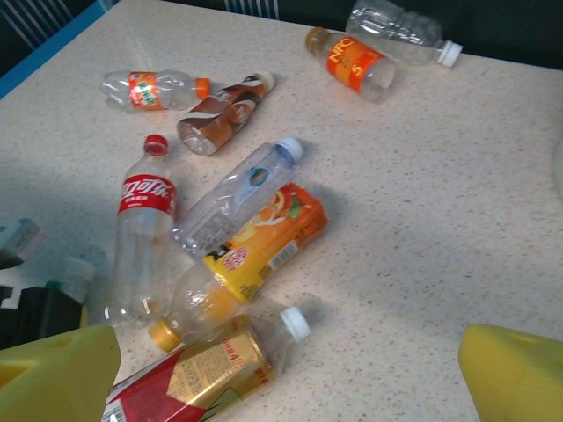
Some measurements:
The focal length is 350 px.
[INFO] measured depth of pixel [24, 247]: 12.3 inches
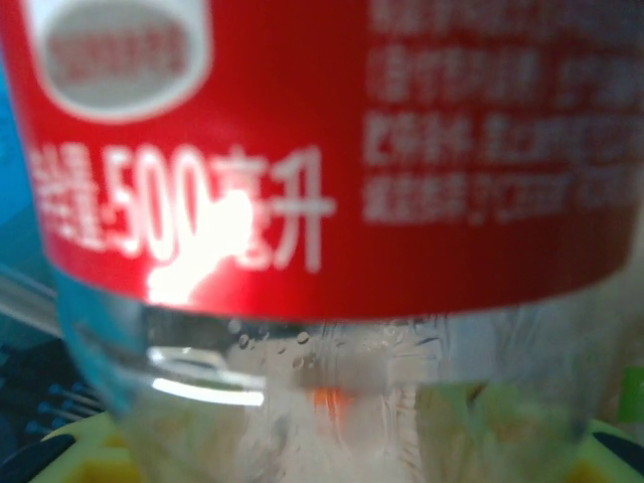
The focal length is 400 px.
[INFO] measured depth of pixel [76, 431]: 2.5 inches
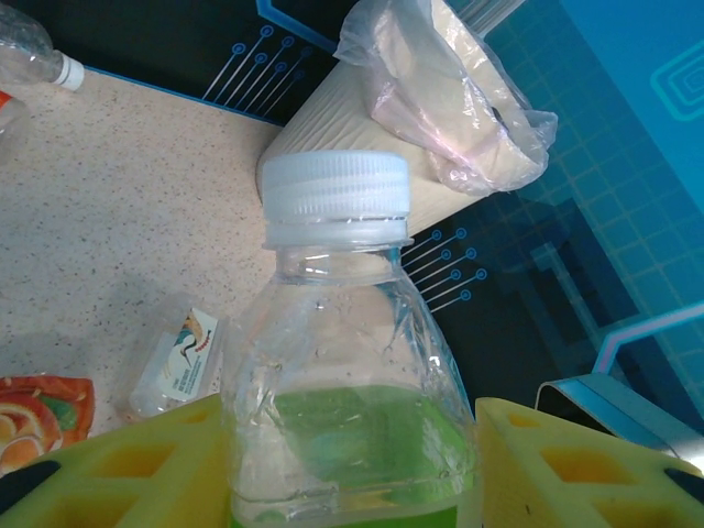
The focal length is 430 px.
[INFO] measured depth of pixel [622, 320]: 21.7 inches
